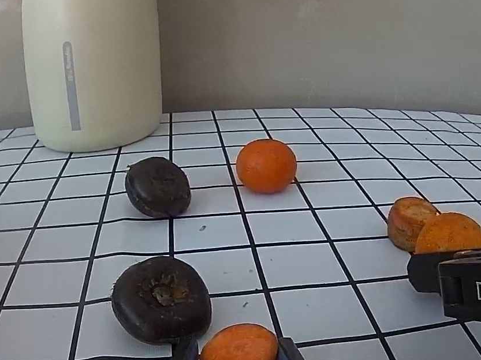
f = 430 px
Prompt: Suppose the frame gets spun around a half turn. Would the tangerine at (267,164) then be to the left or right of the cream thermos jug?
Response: left

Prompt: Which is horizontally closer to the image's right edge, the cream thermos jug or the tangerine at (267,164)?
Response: the tangerine

